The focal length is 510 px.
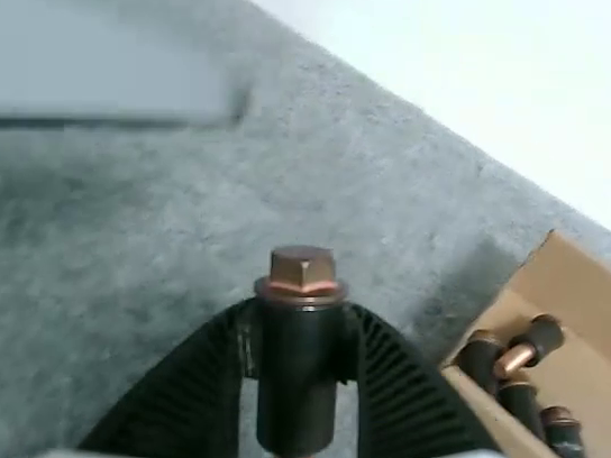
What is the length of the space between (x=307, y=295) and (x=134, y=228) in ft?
0.534

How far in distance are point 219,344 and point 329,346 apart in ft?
0.084

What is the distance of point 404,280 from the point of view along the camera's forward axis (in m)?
0.288

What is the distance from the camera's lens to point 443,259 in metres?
0.312

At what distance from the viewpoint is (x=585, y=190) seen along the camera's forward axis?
40.0 cm

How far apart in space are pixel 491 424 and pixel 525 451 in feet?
0.045

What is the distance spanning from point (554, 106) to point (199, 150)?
273 millimetres

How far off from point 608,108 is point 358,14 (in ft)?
0.694

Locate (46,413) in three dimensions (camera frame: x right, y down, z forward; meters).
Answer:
(-0.091, 0.065, 0.186)

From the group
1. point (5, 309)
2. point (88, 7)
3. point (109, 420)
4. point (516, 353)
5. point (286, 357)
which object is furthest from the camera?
point (88, 7)

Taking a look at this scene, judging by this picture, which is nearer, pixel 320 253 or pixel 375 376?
pixel 375 376

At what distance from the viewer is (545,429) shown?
8.88 inches

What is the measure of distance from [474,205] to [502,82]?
0.362 feet

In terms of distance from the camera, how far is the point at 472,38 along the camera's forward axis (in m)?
0.391

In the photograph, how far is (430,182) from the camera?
1.208 feet

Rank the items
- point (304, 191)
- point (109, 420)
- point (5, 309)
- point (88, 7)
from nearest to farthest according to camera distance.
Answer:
point (109, 420) < point (5, 309) < point (304, 191) < point (88, 7)

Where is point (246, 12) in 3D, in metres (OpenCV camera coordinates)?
(-0.053, -0.196, 0.459)

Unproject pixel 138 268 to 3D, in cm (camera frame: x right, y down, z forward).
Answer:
(-7.7, 1.8, 23.8)

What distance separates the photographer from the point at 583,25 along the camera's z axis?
1.148 feet

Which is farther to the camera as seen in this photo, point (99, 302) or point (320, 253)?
point (99, 302)

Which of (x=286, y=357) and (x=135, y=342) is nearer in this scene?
(x=286, y=357)

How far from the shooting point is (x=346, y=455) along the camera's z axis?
206mm

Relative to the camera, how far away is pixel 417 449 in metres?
0.081
